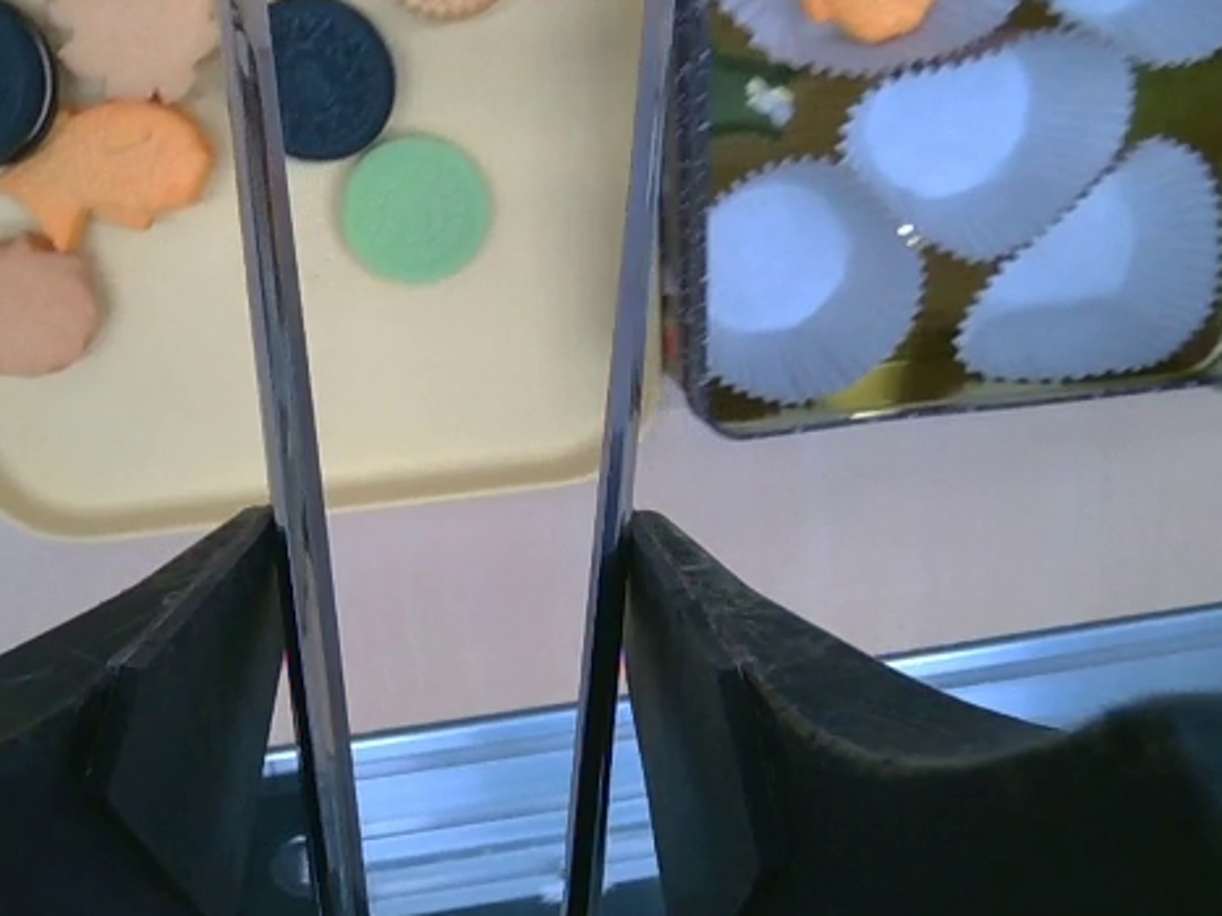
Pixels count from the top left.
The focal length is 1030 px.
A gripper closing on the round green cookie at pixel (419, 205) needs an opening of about 4.3cm.
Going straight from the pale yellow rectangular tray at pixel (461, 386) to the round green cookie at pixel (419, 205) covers 6.1cm.
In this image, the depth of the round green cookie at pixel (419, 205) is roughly 30.4cm.
